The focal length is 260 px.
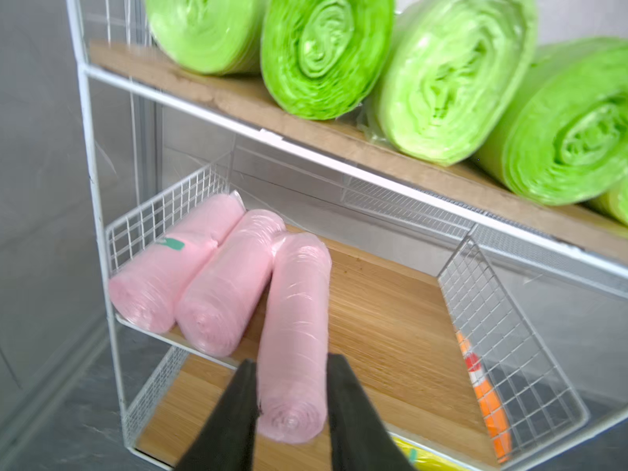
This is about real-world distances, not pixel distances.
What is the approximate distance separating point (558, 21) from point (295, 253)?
43.0 cm

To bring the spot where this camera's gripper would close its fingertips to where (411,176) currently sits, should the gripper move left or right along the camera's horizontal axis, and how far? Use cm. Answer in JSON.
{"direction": "right", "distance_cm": 4.7}

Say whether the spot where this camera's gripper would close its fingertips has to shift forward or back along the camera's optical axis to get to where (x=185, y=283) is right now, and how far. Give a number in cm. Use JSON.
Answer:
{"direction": "forward", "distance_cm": 8.8}

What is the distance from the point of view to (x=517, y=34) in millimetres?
95

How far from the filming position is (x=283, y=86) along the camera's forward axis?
0.104 m

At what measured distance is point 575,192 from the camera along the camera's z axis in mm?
106

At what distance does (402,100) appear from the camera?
4.05 inches

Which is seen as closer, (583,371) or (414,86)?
(414,86)

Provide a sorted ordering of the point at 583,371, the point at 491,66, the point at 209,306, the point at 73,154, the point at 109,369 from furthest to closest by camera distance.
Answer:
the point at 583,371 > the point at 109,369 > the point at 73,154 > the point at 209,306 > the point at 491,66

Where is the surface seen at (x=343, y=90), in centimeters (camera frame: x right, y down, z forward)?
(1.1, -5.4, 10.5)

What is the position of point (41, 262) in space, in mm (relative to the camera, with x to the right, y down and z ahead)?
(-374, 35, 331)

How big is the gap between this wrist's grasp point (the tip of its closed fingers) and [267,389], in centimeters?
1.3

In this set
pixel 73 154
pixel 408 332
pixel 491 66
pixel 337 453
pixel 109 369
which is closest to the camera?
pixel 337 453

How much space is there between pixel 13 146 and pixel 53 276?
0.186 meters

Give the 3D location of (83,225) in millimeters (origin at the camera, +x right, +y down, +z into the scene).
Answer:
(-364, -15, 384)

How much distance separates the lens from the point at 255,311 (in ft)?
0.738

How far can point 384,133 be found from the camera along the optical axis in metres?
0.108

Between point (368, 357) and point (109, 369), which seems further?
point (109, 369)

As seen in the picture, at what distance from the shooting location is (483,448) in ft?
0.654

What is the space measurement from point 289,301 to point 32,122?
357 mm

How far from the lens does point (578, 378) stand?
0.671 m

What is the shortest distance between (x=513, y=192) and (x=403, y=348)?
0.174 metres

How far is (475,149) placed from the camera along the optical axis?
0.107 metres

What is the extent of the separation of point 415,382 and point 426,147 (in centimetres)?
18.7

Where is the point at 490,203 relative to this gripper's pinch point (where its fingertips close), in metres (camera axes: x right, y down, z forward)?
(0.077, -0.059, 0.014)
